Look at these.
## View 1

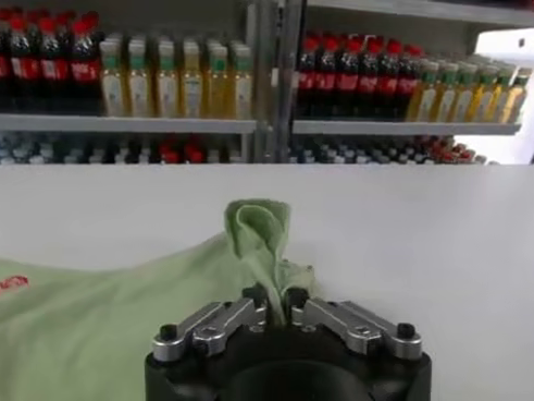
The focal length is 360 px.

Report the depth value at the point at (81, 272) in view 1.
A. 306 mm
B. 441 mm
A

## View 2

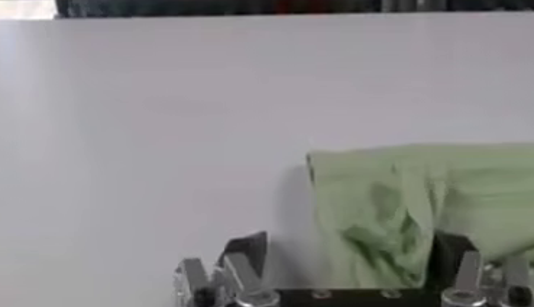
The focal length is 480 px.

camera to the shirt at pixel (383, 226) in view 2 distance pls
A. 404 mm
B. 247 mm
B

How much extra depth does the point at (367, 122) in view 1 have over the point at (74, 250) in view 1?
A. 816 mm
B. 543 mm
A

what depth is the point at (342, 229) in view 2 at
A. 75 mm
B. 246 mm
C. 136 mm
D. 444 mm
B

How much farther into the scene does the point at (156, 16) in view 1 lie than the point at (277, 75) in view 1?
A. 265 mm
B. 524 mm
A

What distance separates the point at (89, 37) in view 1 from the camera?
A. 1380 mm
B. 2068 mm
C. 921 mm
C

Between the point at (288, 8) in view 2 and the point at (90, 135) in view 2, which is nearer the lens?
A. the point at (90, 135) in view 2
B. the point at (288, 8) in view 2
A

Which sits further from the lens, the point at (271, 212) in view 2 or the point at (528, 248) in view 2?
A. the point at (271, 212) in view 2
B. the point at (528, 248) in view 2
A

